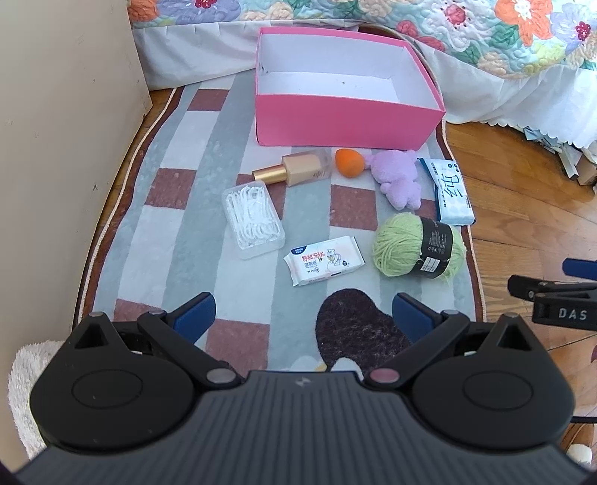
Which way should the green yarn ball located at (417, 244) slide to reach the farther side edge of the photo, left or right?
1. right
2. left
2
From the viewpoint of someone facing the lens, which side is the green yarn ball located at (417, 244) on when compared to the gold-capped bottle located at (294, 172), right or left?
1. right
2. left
2
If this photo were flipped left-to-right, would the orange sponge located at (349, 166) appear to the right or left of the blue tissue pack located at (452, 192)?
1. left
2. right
2
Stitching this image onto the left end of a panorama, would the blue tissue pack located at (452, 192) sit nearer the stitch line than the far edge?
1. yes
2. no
1
